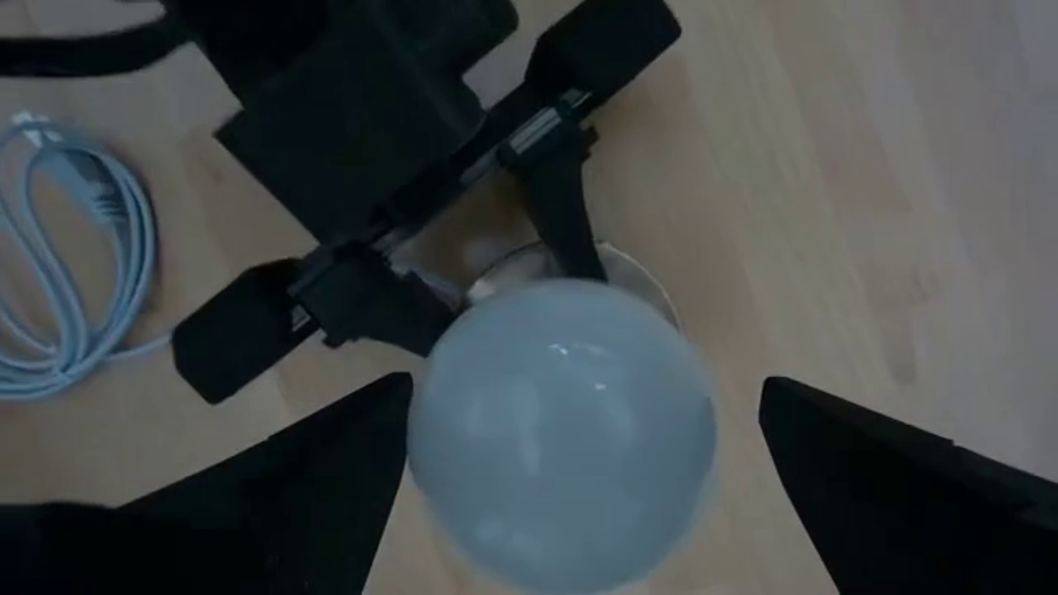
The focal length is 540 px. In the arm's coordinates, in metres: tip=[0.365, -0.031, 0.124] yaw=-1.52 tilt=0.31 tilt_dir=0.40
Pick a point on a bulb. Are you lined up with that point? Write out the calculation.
Bulb: at (564, 423)
Going straight down, the gripper lands at: (584, 391)
Error right in the image ≈ -0.003 m
Error up in the image ≈ -0.003 m
Image right, in the arm's axes = (cos(yaw), sin(yaw)) = (cos(-1.52), sin(-1.52)) = (0.051, -0.999)
Image up, in the arm's axes = (-sin(yaw), cos(yaw)) = (0.999, 0.051)
Move = error right × image right + error up × image up = -0.003 × (0.051, -0.999) + (-0.003) × (0.999, 0.051) = (-0.003, 0.003) m
New position = tip + move = (0.365, -0.031) + (-0.003, 0.003) = (0.362, -0.028) m
Length of the move = √((-0.003)² + 0.003²) = 0.004 m
Lined up (within 0.02 m)? 0.004 < 0.02, so yes
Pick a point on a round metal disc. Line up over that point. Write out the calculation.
Round metal disc: at (526, 265)
Going straight down, the gripper lands at: (584, 391)
Error right in the image ≈ -0.028 m
Error up in the image ≈ 0.024 m
Image right, in the arm's axes = (cos(yaw), sin(yaw)) = (cos(-1.52), sin(-1.52)) = (0.051, -0.999)
Image up, in the arm's axes = (-sin(yaw), cos(yaw)) = (0.999, 0.051)
Move = error right × image right + error up × image up = -0.028 × (0.051, -0.999) + 0.024 × (0.999, 0.051) = (0.023, 0.029) m
New position = tip + move = (0.365, -0.031) + (0.023, 0.029) = (0.388, -0.002) m
Length of the move = √(0.023² + 0.029²) = 0.037 m
Lined up to begin with (within 0.02 m)? 0.037 ≥ 0.02, so no
